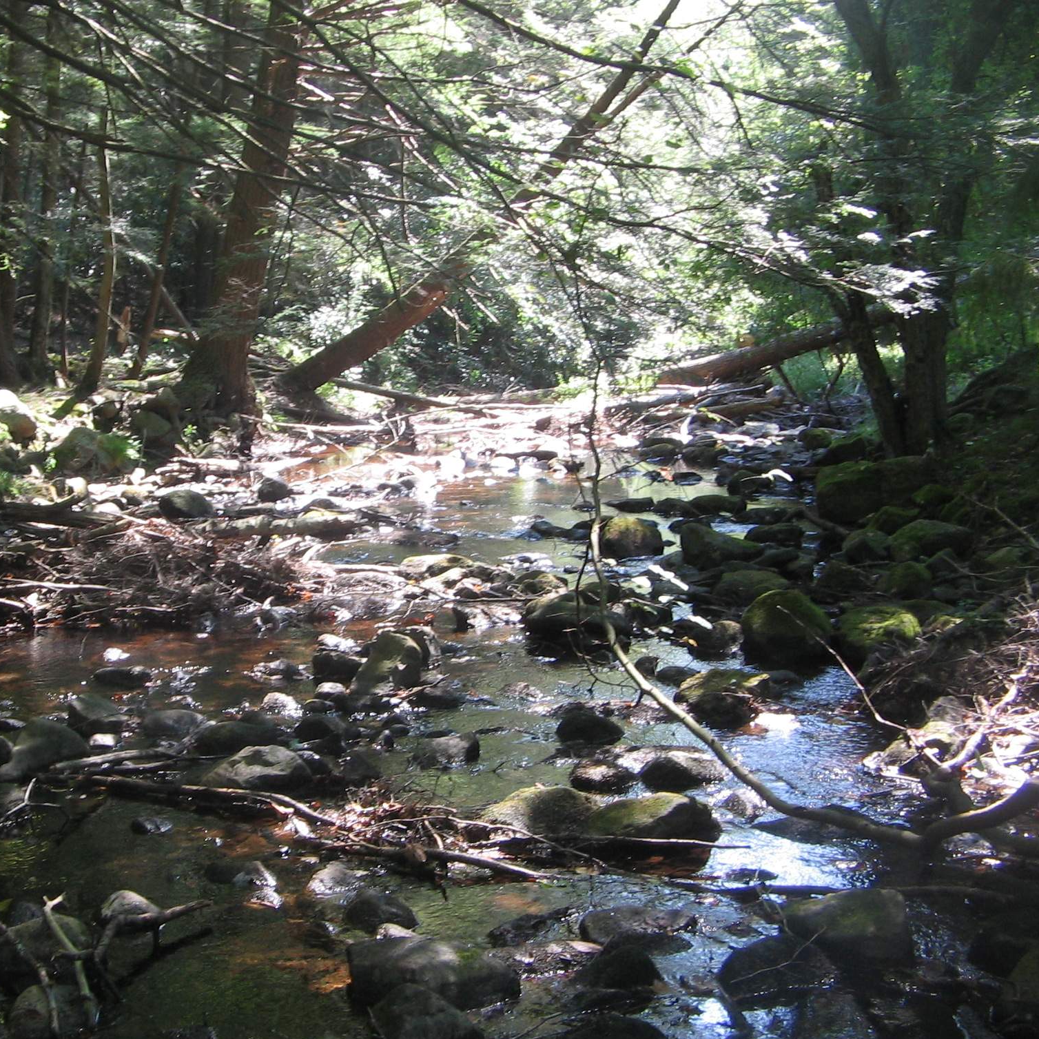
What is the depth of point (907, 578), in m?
8.39
